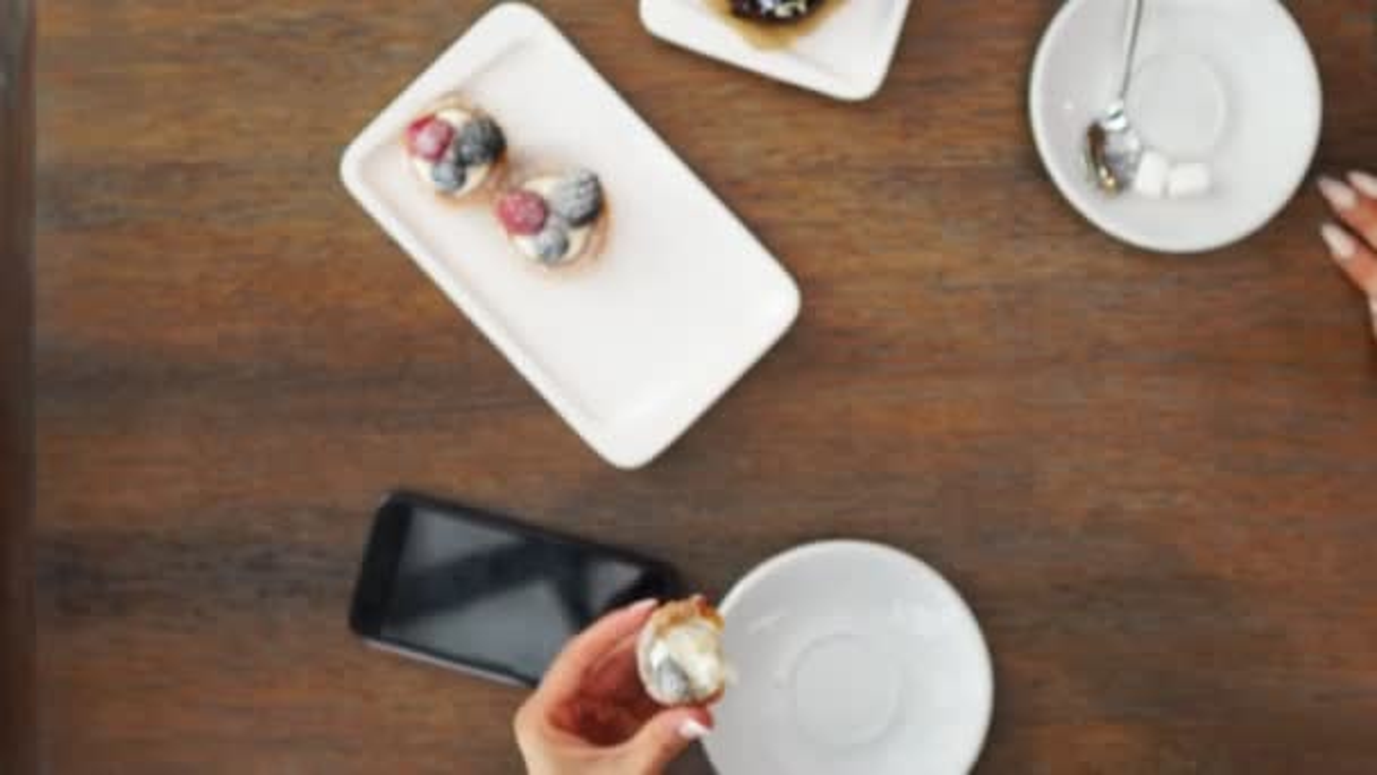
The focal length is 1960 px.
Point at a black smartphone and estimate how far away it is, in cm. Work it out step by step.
Location: (488, 588)
Edges: (358, 581), (678, 597)
Size in pixels = √((678 − 358)² + (597 − 581)²) = 320 px
True size ≈ 14.3 cm
Distance = focal length × true size / size in pixels = 1960 × 14.3 / 320 = 87.6 cm
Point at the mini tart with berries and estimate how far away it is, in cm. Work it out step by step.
Location: (556, 216)
Edges: (501, 223), (605, 211)
Size in pixels = √((605 − 501)² + (223 − 211)²) = 105 px
True size ≈ 4.7 cm
Distance = focal length × true size / size in pixels = 1960 × 4.7 / 105 = 87.7 cm
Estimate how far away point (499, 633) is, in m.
0.875
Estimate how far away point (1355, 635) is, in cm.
86.6
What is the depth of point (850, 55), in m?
0.880
